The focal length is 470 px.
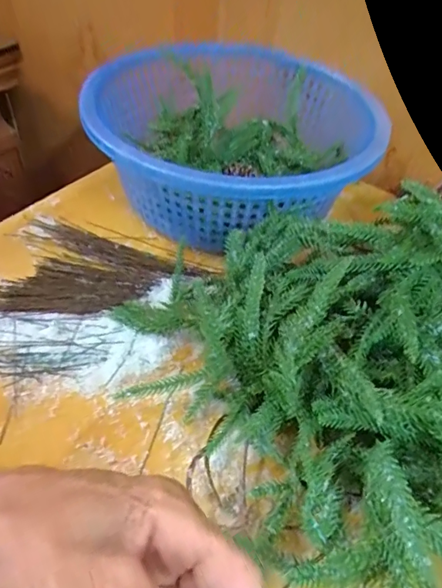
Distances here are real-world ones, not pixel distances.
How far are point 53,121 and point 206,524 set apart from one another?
80.0cm

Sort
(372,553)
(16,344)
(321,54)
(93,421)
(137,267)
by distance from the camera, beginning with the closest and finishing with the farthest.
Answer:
(372,553) < (93,421) < (16,344) < (137,267) < (321,54)

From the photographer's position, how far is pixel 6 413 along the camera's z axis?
0.32m

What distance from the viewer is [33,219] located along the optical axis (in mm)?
453

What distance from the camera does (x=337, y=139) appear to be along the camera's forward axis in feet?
1.53

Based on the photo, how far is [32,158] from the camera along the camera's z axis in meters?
0.82

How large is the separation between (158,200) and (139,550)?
28.8cm

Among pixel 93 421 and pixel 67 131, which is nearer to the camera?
pixel 93 421

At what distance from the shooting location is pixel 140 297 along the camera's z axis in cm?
38.9

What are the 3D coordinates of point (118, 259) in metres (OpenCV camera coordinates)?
(-0.093, -0.032, 0.425)

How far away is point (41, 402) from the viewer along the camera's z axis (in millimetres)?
324

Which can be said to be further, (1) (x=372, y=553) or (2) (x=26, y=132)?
(2) (x=26, y=132)

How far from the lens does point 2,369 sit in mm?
338

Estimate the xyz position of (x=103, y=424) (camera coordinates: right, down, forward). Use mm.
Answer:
(-79, 88, 317)

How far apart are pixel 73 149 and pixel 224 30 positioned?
0.49 meters

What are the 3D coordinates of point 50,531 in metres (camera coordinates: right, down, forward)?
(-0.057, 0.080, 0.158)

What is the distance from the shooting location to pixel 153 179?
1.192 feet

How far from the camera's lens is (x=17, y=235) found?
0.43 metres

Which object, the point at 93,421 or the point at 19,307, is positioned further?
the point at 19,307

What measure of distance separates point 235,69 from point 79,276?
312 millimetres

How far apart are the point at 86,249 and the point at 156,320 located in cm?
11.3

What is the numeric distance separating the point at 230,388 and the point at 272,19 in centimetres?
42.3

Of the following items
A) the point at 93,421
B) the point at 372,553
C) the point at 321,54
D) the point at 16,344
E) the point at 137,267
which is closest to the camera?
the point at 372,553
